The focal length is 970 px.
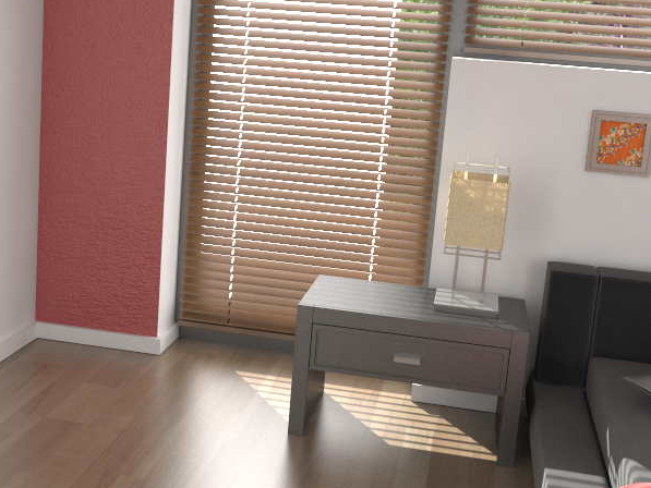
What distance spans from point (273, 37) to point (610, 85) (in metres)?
1.21

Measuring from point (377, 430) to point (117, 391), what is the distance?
892 millimetres

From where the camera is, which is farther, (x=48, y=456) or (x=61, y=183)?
(x=61, y=183)

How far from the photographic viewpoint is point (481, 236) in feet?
9.83

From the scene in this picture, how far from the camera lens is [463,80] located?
3.20 metres

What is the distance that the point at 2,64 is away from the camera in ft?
10.6

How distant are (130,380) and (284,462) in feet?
2.57

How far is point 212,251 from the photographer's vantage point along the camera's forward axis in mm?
3757

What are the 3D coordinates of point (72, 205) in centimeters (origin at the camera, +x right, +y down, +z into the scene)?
(-96, -15, 363)

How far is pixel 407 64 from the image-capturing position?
3.50 meters

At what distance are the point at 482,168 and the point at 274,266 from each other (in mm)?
1028

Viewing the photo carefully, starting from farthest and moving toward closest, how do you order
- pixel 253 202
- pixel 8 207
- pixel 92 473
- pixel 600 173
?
pixel 253 202, pixel 8 207, pixel 600 173, pixel 92 473

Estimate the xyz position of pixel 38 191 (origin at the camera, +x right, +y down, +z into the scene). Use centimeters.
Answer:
(-109, -20, 364)

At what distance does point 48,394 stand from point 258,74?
1371mm

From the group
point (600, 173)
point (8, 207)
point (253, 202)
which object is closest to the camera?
point (600, 173)

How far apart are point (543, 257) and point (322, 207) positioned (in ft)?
2.81

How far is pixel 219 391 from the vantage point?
3369mm

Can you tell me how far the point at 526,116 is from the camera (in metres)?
3.19

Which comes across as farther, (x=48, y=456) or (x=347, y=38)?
(x=347, y=38)

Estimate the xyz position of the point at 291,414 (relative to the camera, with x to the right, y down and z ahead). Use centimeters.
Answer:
(-11, 54, 306)

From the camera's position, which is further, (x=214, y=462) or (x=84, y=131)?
(x=84, y=131)

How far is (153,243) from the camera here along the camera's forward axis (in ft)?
11.8

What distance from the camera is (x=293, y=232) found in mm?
3693
